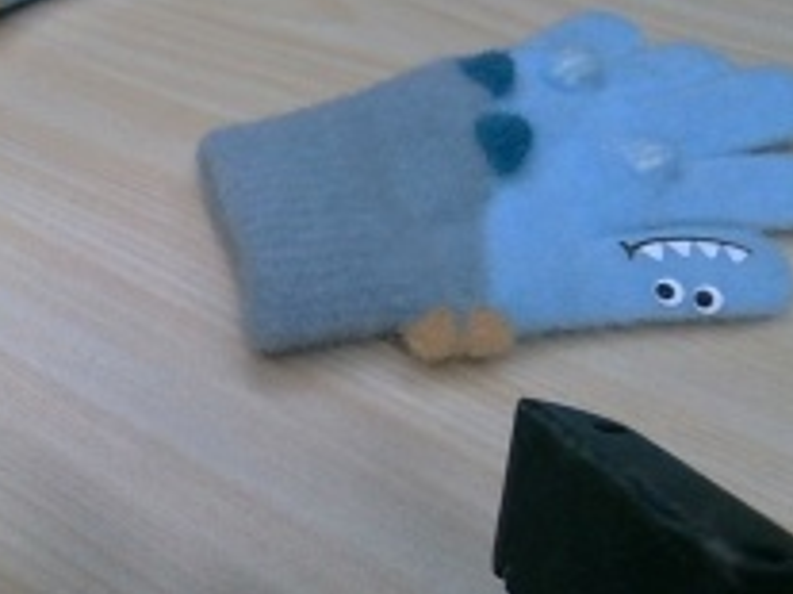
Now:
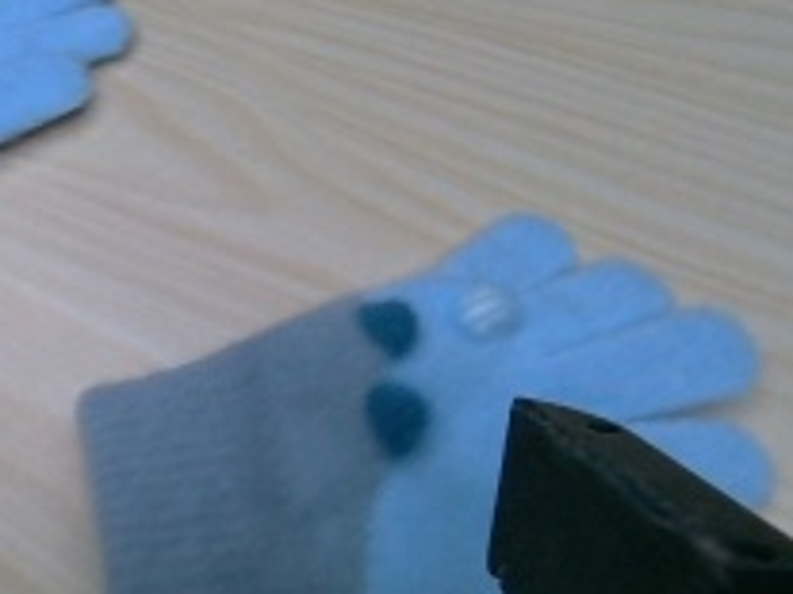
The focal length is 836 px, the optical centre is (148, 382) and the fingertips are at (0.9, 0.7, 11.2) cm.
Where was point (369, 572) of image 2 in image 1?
[489, 263]
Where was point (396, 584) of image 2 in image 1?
[516, 272]
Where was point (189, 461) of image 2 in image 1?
[308, 183]
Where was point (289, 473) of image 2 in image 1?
[404, 191]
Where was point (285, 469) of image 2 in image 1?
[400, 188]
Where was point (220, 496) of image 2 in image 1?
[338, 210]
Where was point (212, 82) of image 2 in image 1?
out of view
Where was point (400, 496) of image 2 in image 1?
[511, 209]
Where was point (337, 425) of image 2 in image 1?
[447, 152]
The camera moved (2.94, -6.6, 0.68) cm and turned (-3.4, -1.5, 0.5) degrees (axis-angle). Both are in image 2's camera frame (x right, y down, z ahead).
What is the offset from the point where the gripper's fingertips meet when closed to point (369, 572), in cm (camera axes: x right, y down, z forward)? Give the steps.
Match in image 1: (489, 263)
Lens distortion: small
Without the rotation = (489, 263) rotated by (3.4, 1.5, -0.5) degrees = (517, 207)
Parallax in y = 207 - 572 = -365 px
Pixels from centre = 207 - 382 = -175 px
Depth = (focal length · move down - pixels from centre · move ahead) / parallax = (836 · (-6.6) - (-175) · 0.68) / (-365) = (-5517.6 - (-119)) / (-365) = -5398.6 / (-365) = 14.8 cm
Right of the camera = (x - centre x) · depth / focal length = (369 - 148) · 14.8 / 836 = 3.9 cm
Down from the camera = (y - centre y) · depth / focal length = (572 - 382) · 14.8 / 836 = 3.4 cm
Offset = (right, down, depth) - fingertips = (3.9, 3.4, 14.8) - (0.9, 0.7, 11.2) = (3.0, 2.7, 3.6) cm
If I closed now, would that point be between the fingertips? no
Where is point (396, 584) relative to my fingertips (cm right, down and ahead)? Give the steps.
Match in image 1: (516, 272)
Lens distortion: small
Without the rotation = (516, 272) rotated by (3.4, 1.5, -0.5) degrees = (545, 216)
Parallax in y = 216 - 584 = -368 px
Pixels from centre = 216 - 382 = -166 px
Depth = (focal length · move down - pixels from centre · move ahead) / parallax = (836 · (-6.6) - (-166) · 0.68) / (-368) = (-5517.6 - (-112.88)) / (-368) = -5404.72 / (-368) = 14.7 cm
Right of the camera = (x - centre x) · depth / focal length = (396 - 148) · 14.7 / 836 = 4.4 cm
Down from the camera = (y - centre y) · depth / focal length = (584 - 382) · 14.7 / 836 = 3.6 cm
Offset = (right, down, depth) - fingertips = (4.4, 3.6, 14.7) - (0.9, 0.7, 11.2) = (3.5, 2.9, 3.5) cm
If I closed now, would that point be between the fingertips? no
